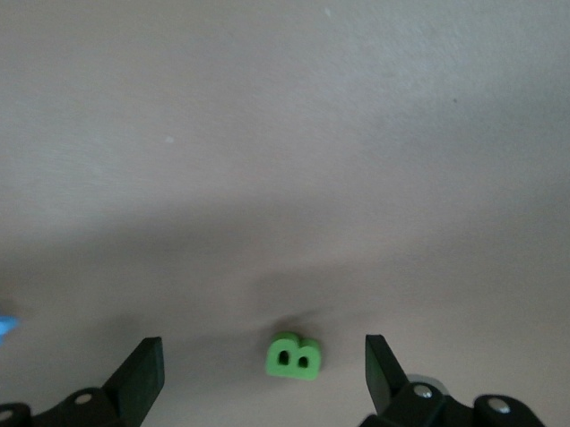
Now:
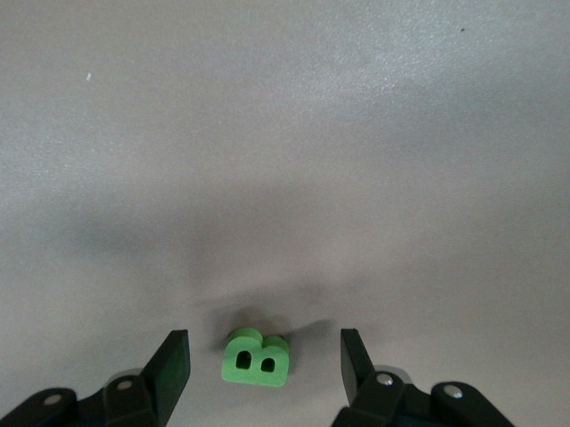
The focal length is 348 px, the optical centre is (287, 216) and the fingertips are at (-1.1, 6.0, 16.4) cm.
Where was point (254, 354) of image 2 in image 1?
[292, 353]
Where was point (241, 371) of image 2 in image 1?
[281, 367]
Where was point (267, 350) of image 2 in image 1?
[302, 350]
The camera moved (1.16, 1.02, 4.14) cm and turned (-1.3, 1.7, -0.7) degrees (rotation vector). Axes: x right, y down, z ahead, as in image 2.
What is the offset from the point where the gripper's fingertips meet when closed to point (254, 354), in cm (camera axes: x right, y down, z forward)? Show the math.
Match in image 1: (292, 353)
Lens distortion: small
Corrected for the turn = (292, 353) rotated by (1.3, -1.7, 0.7) degrees = (280, 344)
Disparity in x = 280 − 254 = 26 px
Pixels from centre = 280 − 287 = -7 px
Depth = (focal length × move right − pixels from centre × move ahead) / disparity = (348 × 1.16 − (-7) × 4.14) / 26 = (403.68 − (-28.98)) / 26 = 432.66 / 26 = 16.6 cm
Right of the camera = (x − centre x) × depth / focal length = (254 − 287) × 16.6 / 348 = -1.6 cm
Down from the camera = (y − centre y) × depth / focal length = (354 − 216) × 16.6 / 348 = 6.6 cm
Offset = (right, down, depth) − fingertips = (-1.6, 6.6, 16.6) − (-1.1, 6.0, 16.4) = (-0.5, 0.6, 0.2) cm
Between the fingers? yes
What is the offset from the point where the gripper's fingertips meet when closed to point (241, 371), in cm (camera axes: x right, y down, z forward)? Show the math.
Match in image 1: (281, 367)
Lens distortion: small
Corrected for the turn = (281, 367) rotated by (1.3, -1.7, 0.7) degrees = (269, 358)
Disparity in x = 269 − 241 = 28 px
Pixels from centre = 269 − 287 = -18 px
Depth = (focal length × move right − pixels from centre × move ahead) / disparity = (348 × 1.16 − (-18) × 4.14) / 28 = (403.68 − (-74.52)) / 28 = 478.2 / 28 = 17.1 cm
Right of the camera = (x − centre x) × depth / focal length = (241 − 287) × 17.1 / 348 = -2.3 cm
Down from the camera = (y − centre y) × depth / focal length = (371 − 216) × 17.1 / 348 = 7.6 cm
Offset = (right, down, depth) − fingertips = (-2.3, 7.6, 17.1) − (-1.1, 6.0, 16.4) = (-1.2, 1.6, 0.7) cm
Between the fingers? no
